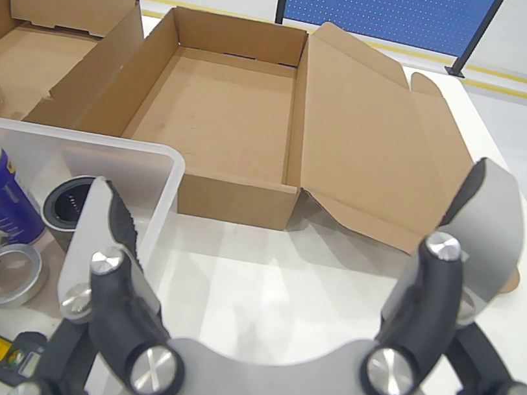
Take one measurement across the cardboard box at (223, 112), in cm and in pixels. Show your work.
Physical size ≈ 52.8 cm
Endpoints: (58, 84), (469, 155)
Size in the image = √((469 - 58)² + (155 - 84)²) = 417 px
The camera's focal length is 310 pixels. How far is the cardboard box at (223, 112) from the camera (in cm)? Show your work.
Depth = focal length · physical size / size in the image = 310 · 52.8 / 417 = 39.3 cm
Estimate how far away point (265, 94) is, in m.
0.46
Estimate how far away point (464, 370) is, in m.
0.08
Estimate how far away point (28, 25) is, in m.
0.48
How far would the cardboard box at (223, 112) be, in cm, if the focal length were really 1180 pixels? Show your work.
Depth = focal length · physical size / size in the image = 1180 · 52.8 / 417 = 149.4 cm
